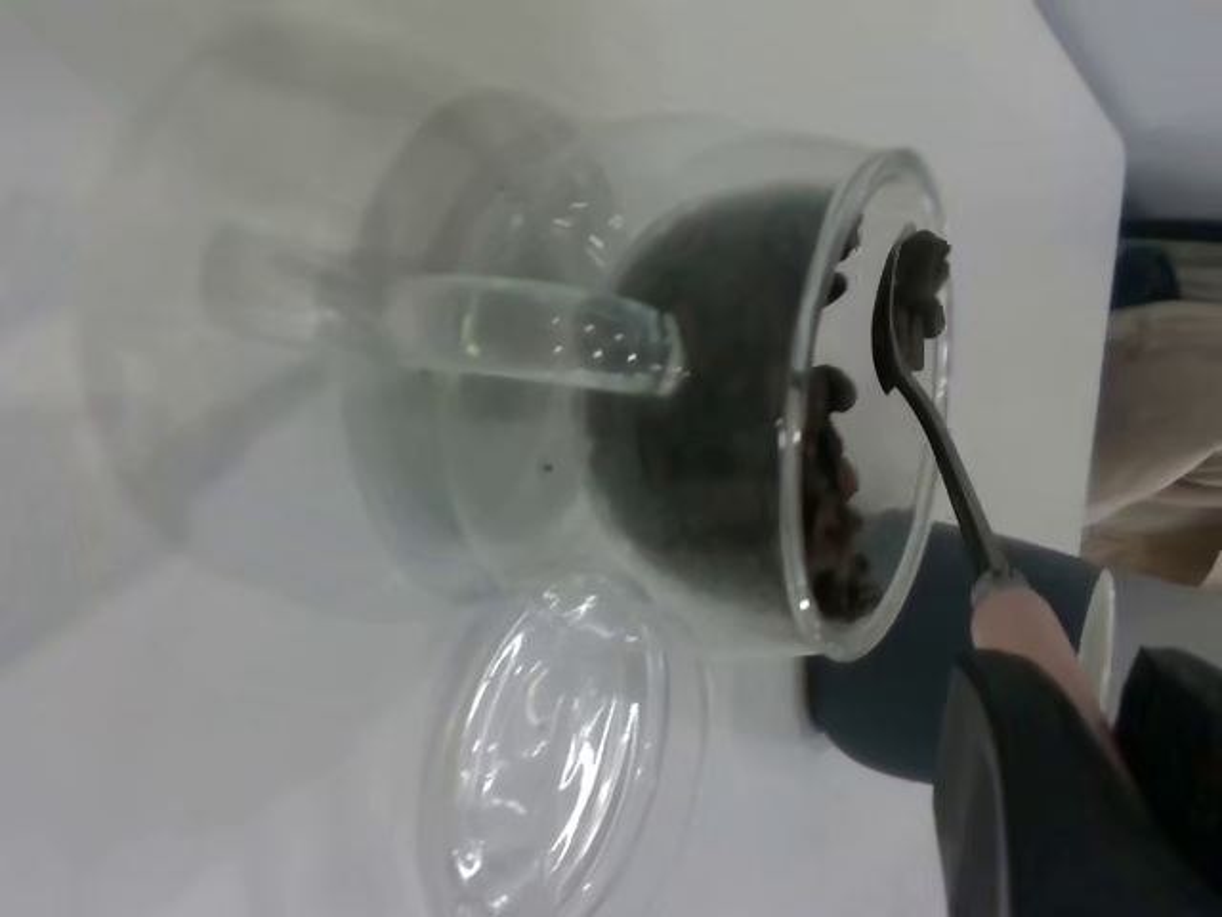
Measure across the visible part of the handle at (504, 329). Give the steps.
Real span ~ 7.4 cm
Edge pixels: (203, 276), (683, 361)
Span in pixels = sqrt((683 - 203)**2 + (361 - 276)**2) = 487 px
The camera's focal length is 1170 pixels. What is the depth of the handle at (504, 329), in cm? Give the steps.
Distance = focal length * real span / span in pixels = 1170 * 7.4 / 487 = 17.8 cm
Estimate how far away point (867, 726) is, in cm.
40.2
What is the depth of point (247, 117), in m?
0.181
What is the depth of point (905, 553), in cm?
23.1
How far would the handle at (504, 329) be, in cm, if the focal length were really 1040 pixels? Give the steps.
Distance = focal length * real span / span in pixels = 1040 * 7.4 / 487 = 15.8 cm
